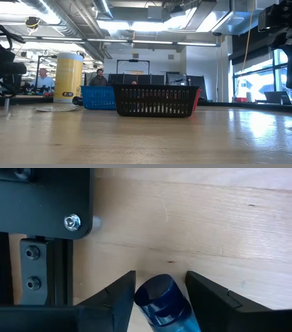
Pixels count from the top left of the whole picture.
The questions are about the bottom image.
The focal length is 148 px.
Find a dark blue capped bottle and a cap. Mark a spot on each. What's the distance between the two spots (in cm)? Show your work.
Dark blue capped bottle: at (166, 307), depth ≈ 8.3 cm
Cap: at (155, 291), depth ≈ 8.7 cm
Gap across the image ≈ 1.1 cm
Depth gap = 8.7 - 8.3 = 0.4 cm
Distance = √(gap across the image² + depth gap²) = √(1.1² + 0.4²) = 1.2 cm
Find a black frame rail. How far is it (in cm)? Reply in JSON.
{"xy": [45, 205], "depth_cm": 8.2}
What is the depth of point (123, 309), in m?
0.074
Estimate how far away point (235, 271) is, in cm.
10.3
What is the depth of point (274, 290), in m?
0.104
